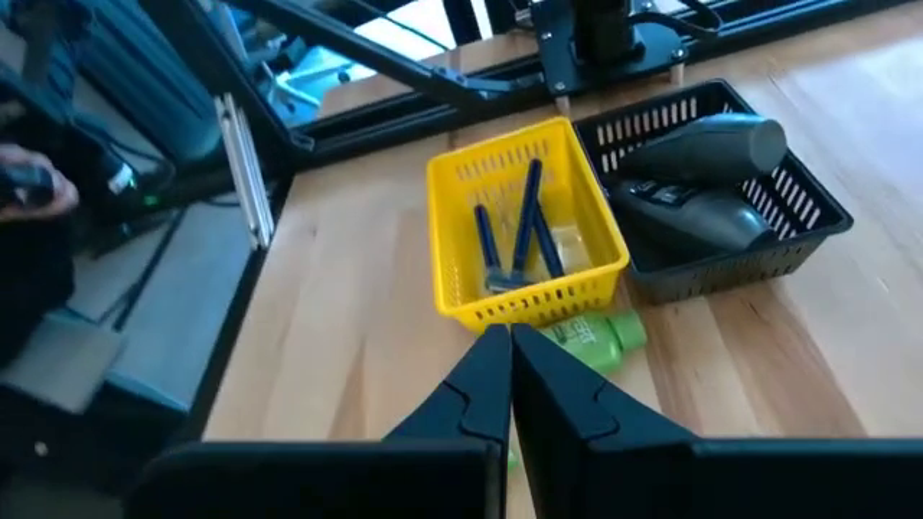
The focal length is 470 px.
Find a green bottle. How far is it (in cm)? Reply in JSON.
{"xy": [594, 333], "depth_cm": 26.8}
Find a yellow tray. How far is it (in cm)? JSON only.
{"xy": [476, 175], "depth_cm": 37.7}
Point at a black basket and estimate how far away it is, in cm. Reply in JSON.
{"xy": [805, 216], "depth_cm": 25.9}
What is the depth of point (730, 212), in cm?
26.9
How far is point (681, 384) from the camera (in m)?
0.260
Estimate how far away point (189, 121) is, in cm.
251.8
